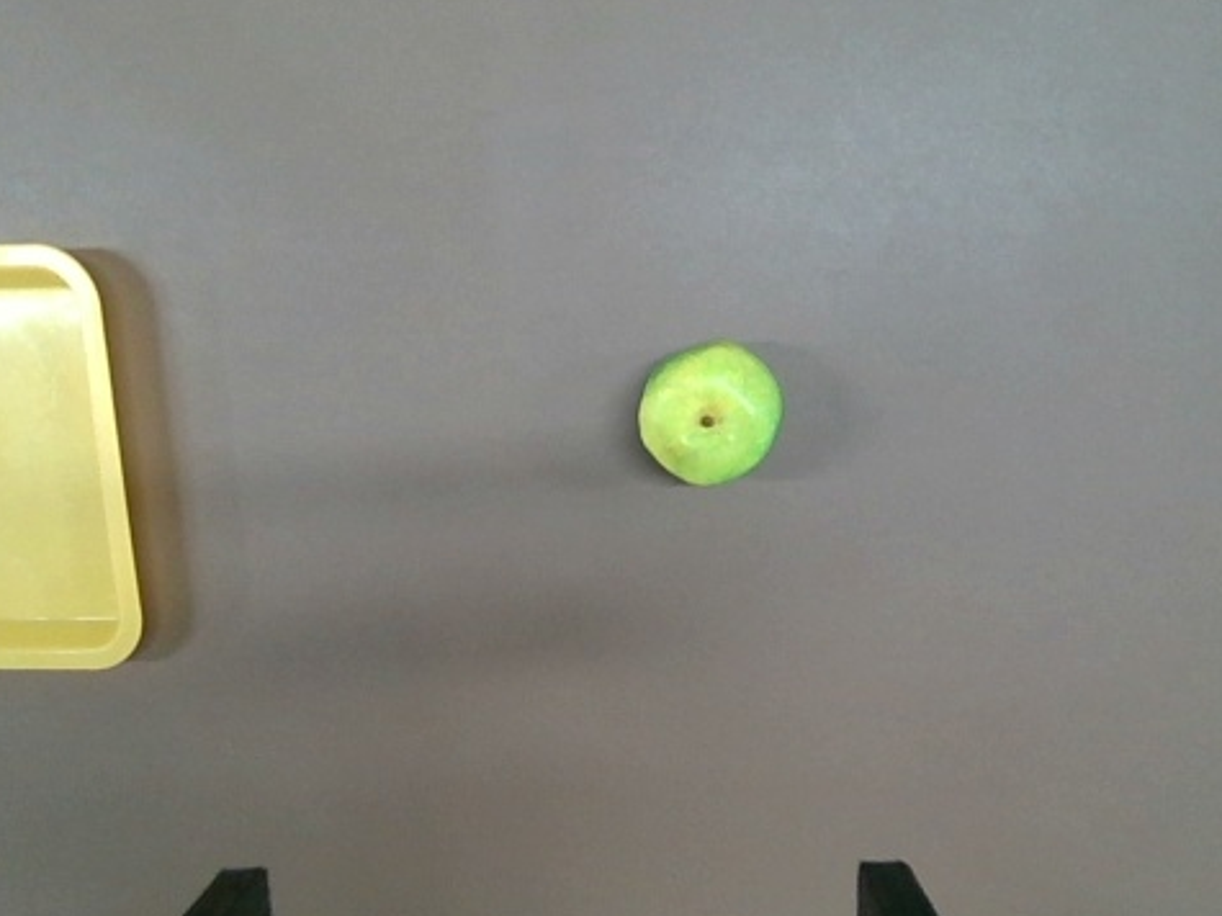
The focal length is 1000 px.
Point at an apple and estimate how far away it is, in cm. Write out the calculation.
Location: (713, 407)
Edge pixels: (659, 463), (761, 361)
Size in pixels = sqrt((761 - 659)^2 + (463 - 361)^2) = 144 px
True size: about 7.6 cm
Depth = focal length * true size / size in pixels = 1000 * 7.6 / 144 = 52.8 cm
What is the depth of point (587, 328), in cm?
58.4
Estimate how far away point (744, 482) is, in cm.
59.6
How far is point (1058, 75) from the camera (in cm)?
53.0
